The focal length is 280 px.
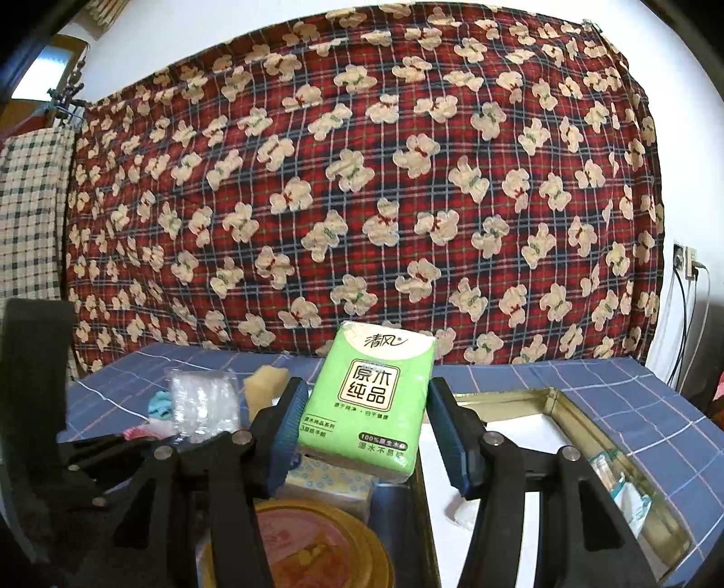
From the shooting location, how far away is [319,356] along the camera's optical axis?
1.674ft

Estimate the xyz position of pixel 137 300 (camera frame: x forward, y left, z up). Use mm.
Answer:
(544, 592, 30)

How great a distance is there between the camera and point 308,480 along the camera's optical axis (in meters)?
0.171

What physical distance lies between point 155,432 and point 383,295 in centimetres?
38.4

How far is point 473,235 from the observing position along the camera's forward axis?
421mm

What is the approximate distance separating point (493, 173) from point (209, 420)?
50.2 cm

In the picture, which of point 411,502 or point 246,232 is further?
point 246,232

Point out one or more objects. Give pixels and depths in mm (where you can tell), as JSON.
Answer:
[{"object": "red bear-print blanket", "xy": [362, 181], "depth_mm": 404}, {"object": "wall socket", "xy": [688, 267]}, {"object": "gold tin box", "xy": [572, 425], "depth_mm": 234}, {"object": "round gold tin lid", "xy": [312, 543], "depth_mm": 117}, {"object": "green tissue pack", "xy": [369, 398], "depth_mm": 106}]

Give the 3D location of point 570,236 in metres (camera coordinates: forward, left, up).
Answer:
(0.404, -0.386, 0.142)

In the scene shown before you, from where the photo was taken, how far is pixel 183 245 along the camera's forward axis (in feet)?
1.498

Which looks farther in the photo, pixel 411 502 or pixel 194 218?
pixel 194 218

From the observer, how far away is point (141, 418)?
10.50 inches

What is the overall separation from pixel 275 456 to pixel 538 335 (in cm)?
53.2

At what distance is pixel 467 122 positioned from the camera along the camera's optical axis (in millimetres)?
358

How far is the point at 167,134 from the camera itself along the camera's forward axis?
42.0cm

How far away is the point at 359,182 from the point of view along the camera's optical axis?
0.404m

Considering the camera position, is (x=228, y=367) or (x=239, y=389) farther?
(x=228, y=367)

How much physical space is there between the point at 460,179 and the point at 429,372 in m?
0.393
